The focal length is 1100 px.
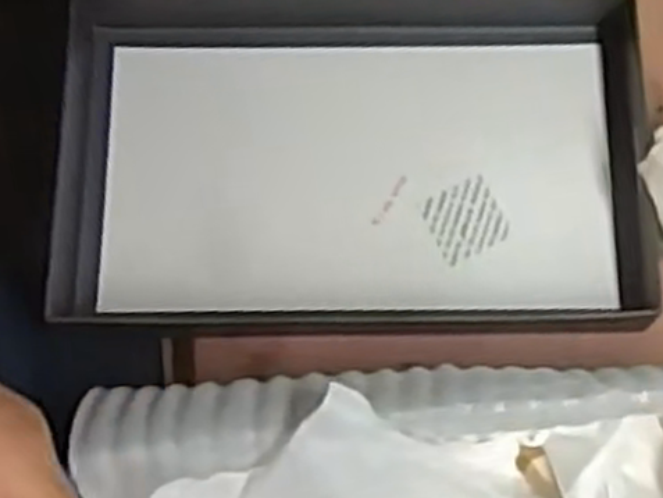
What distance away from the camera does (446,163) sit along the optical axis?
1.964ft

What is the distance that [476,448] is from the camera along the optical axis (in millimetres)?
518

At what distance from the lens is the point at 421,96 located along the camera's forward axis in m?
0.61

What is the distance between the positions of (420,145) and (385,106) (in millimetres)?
30

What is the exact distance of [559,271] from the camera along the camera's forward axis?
1.862 ft

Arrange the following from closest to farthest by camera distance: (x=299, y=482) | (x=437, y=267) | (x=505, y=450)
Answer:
(x=299, y=482), (x=505, y=450), (x=437, y=267)

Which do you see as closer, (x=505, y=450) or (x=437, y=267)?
(x=505, y=450)

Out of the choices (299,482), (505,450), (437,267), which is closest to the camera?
(299,482)

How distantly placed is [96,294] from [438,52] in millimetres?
230

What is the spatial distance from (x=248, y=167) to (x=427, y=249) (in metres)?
0.11

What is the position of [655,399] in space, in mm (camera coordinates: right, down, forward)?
(139, 65, 461)

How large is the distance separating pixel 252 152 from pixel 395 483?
223 mm

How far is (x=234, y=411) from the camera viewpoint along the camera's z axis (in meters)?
0.47

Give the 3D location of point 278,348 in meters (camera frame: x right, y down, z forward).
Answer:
(-0.027, 0.052, 0.577)

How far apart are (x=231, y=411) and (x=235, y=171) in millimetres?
172

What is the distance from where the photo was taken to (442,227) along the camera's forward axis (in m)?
0.59

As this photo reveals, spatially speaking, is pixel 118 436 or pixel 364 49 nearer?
pixel 118 436

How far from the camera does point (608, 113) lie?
606mm

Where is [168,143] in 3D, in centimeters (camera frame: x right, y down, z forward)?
(-8.8, -5.7, 61.1)

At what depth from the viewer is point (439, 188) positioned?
0.59 metres

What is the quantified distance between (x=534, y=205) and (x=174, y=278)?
195mm

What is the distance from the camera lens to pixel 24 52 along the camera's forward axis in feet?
4.44

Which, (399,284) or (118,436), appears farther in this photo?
(399,284)
